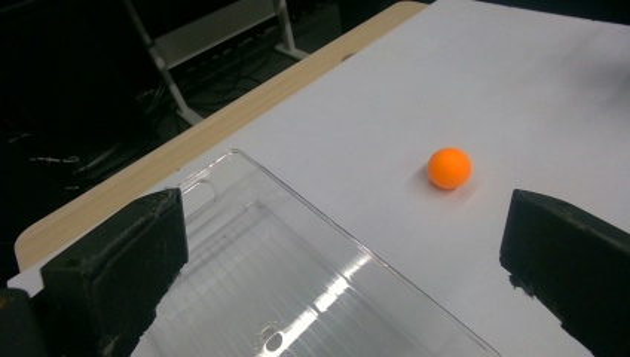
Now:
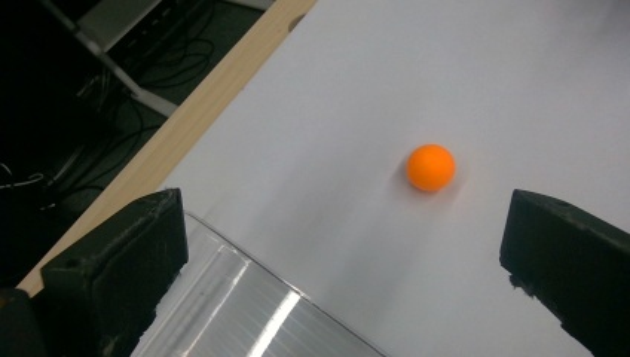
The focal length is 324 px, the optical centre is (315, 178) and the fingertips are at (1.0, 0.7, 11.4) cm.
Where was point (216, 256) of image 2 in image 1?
[243, 210]
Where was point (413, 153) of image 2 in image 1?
[434, 155]
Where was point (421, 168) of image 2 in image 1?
[441, 164]
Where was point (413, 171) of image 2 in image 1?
[433, 170]
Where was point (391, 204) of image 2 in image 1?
[409, 197]
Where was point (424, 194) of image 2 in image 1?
[441, 191]
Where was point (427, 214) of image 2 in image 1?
[440, 210]
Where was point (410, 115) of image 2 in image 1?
[436, 134]
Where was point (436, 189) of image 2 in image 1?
[452, 187]
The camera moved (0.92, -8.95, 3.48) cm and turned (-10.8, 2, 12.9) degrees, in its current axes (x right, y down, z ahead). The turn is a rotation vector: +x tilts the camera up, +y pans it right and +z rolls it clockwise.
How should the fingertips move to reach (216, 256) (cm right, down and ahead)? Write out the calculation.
Match in image 1: (243, 210)
Lens distortion: small
With the camera's turn undone = (243, 210) rotated by (10.8, -2, -12.9) degrees = (234, 166)
Shift in y = 166 - 256 = -90 px
Pixels from centre = 166 - 178 = -12 px
Depth = (focal length × move down - pixels from centre × move ahead) / shift = (324 × (-8.95) - (-12) × 3.48) / (-90) = (-2899.8 - (-41.76)) / (-90) = -2858.04 / (-90) = 31.8 cm
Right of the camera = (x - centre x) × depth / focal length = (216 - 315) × 31.8 / 324 = -9.7 cm
Down from the camera = (y - centre y) × depth / focal length = (256 - 178) × 31.8 / 324 = 7.7 cm
Offset = (right, down, depth) - fingertips = (-9.7, 7.7, 31.8) - (1.0, 0.7, 11.4) = (-10.7, 7.0, 20.4) cm
Between the fingers? no
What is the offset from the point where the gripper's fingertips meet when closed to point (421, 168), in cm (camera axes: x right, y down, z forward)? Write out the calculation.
Match in image 1: (441, 164)
Lens distortion: small
With the camera's turn undone = (441, 164) rotated by (10.8, -2, -12.9) degrees = (419, 75)
Shift in y = 75 - 168 = -93 px
Pixels from centre = 75 - 178 = -103 px
Depth = (focal length × move down - pixels from centre × move ahead) / shift = (324 × (-8.95) - (-103) × 3.48) / (-93) = (-2899.8 - (-358.44)) / (-93) = -2541.36 / (-93) = 27.3 cm
Right of the camera = (x - centre x) × depth / focal length = (421 - 315) × 27.3 / 324 = 8.9 cm
Down from the camera = (y - centre y) × depth / focal length = (168 - 178) × 27.3 / 324 = -0.8 cm
Offset = (right, down, depth) - fingertips = (8.9, -0.8, 27.3) - (1.0, 0.7, 11.4) = (7.9, -1.5, 15.9) cm
Between the fingers? no
